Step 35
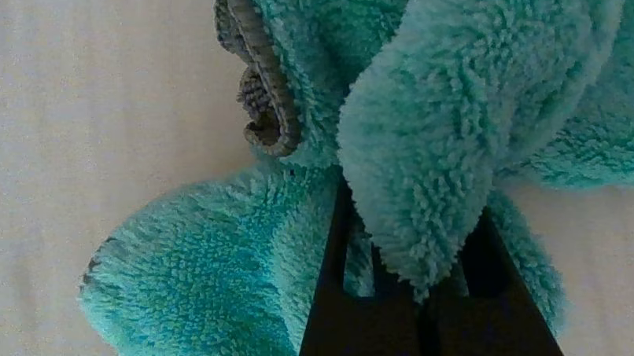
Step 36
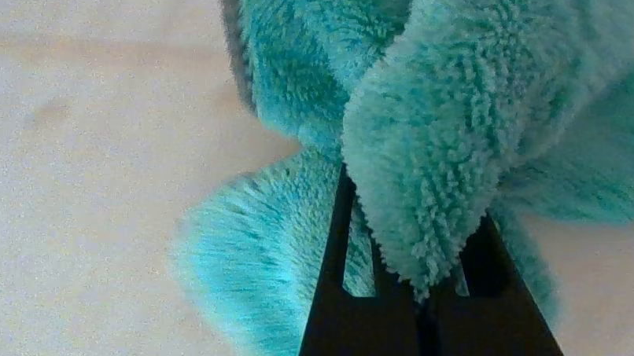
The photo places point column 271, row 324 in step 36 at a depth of 137 millimetres.
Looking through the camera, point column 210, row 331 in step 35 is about 127 millimetres away.
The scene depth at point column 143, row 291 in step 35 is 126 millimetres.
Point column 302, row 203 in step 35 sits 129 millimetres from the camera.
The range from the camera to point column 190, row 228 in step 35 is 129 millimetres.
